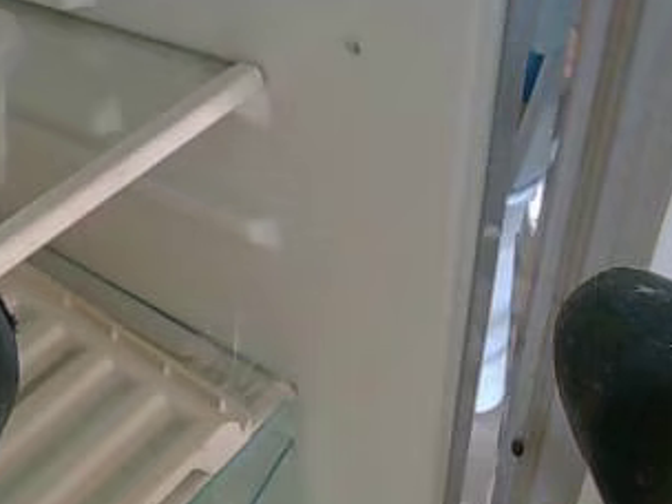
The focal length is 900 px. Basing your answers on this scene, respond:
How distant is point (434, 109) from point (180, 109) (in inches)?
3.54

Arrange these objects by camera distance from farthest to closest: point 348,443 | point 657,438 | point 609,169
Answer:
point 348,443 > point 609,169 > point 657,438

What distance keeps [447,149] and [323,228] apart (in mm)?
75

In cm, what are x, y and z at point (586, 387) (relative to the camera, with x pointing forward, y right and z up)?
(9.8, 2.6, -1.4)

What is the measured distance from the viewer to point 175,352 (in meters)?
0.447

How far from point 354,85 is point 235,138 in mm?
67

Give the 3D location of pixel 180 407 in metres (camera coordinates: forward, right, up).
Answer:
(0.417, -0.074, -0.073)

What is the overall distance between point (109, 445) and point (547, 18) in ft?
0.851

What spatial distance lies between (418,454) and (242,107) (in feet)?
0.614

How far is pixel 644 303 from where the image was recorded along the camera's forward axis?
0.301ft

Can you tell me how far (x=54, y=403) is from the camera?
0.414 m

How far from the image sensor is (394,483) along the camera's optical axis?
45.6cm

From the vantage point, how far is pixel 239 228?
1.295 feet

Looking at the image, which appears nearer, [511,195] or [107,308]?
[511,195]

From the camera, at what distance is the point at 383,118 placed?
12.43 inches

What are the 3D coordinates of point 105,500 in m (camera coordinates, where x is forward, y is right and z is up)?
(0.378, -0.100, -0.108)

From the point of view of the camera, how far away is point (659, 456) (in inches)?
3.32

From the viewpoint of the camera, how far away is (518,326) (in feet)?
1.154

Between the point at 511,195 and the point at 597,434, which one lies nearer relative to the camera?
the point at 597,434

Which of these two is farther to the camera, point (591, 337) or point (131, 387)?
point (131, 387)

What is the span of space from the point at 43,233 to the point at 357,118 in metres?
0.116

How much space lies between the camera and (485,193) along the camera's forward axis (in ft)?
1.037

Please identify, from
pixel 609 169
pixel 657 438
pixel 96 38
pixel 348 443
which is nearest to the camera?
pixel 657 438
